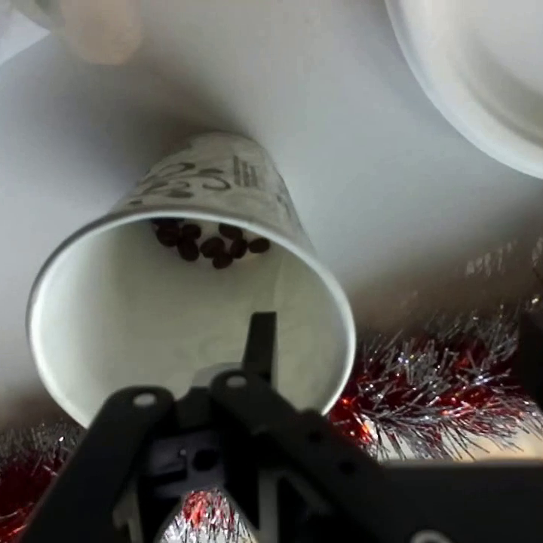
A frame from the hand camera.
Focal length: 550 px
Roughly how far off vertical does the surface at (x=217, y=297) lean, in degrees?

3

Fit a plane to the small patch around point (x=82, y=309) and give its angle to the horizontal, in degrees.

84

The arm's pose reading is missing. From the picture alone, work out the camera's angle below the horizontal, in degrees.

60

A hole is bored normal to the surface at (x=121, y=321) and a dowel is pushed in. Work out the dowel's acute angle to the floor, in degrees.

4

